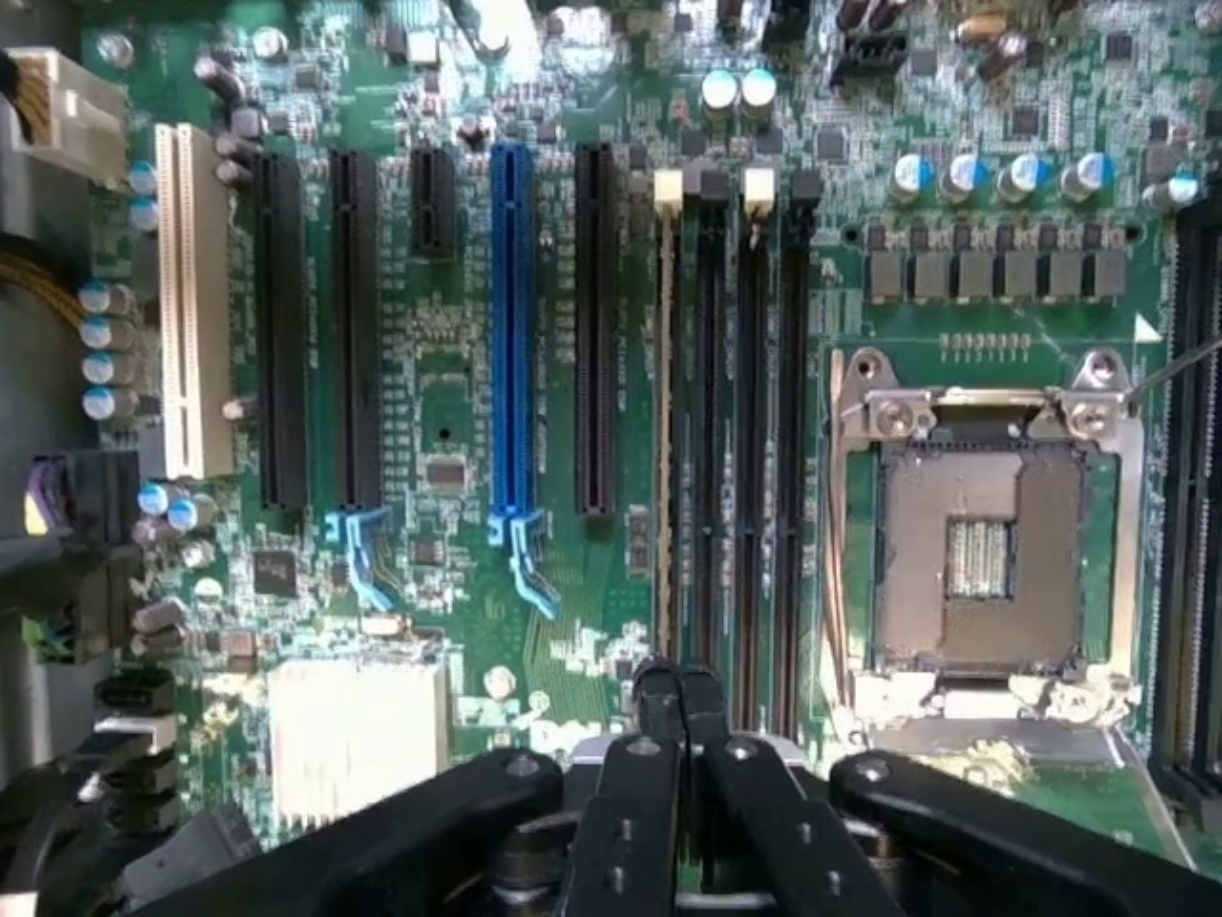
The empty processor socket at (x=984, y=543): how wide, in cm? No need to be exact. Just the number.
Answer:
5
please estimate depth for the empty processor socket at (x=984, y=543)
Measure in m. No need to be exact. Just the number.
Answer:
0.19
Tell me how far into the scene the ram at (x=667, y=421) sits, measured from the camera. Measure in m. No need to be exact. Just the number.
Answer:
0.19
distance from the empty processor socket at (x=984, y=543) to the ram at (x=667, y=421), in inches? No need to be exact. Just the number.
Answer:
3
